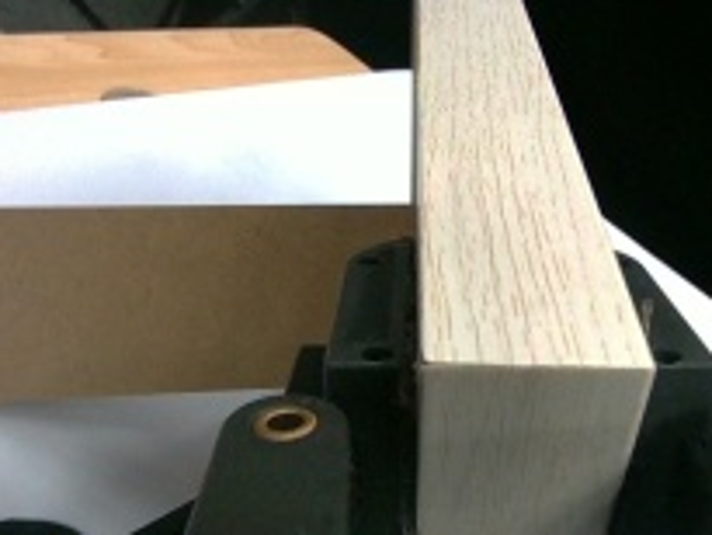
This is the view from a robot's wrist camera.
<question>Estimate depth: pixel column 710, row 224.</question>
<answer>The depth is 1.008 metres.</answer>
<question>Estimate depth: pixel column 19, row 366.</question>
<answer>The depth is 0.244 metres.</answer>
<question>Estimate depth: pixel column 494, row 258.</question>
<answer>The depth is 0.079 metres.</answer>
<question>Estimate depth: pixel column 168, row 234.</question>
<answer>The depth is 0.251 metres.</answer>
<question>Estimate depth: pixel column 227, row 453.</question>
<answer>The depth is 0.069 metres.</answer>
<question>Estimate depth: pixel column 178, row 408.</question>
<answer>The depth is 0.279 metres.</answer>
